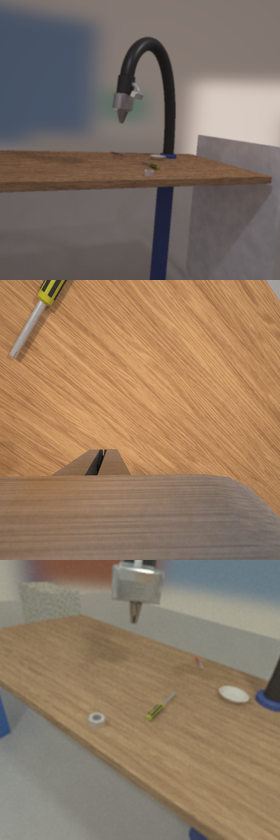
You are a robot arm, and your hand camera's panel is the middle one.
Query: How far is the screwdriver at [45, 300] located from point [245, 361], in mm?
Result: 270 mm
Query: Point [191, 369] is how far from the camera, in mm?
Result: 276 mm
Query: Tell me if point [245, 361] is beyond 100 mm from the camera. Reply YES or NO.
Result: YES
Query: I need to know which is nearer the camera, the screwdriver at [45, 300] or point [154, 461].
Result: the screwdriver at [45, 300]
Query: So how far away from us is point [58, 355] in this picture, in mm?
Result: 250 mm
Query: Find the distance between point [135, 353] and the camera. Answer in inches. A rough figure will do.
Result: 10 in
